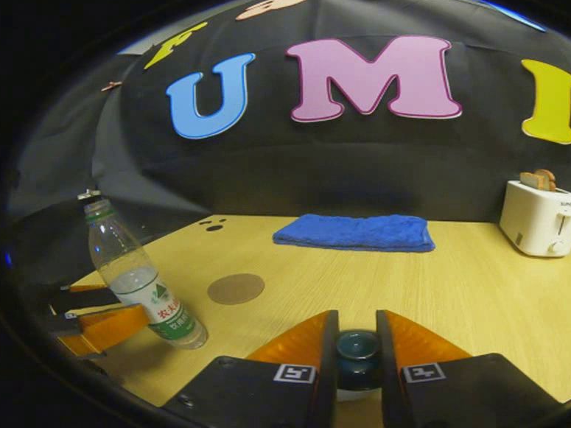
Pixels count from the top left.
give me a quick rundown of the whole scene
A gripper with orange fingertips is in the foreground over a light wood table, with a dark teal round object between its fingers. A clear bottle, a folded blue towel and a white toaster are on the table. Colourful letters hang on the black backdrop behind.

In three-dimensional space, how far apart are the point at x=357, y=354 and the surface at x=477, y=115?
about 56.0 centimetres

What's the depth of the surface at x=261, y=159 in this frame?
about 64.4 centimetres

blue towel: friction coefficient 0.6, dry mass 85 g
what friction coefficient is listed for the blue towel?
0.6

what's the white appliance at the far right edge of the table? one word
Toaster

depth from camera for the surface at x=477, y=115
about 34.4 centimetres

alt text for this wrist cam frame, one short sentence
A fisheye view of a light wood tabletop with a few household items in front of a black backdrop.

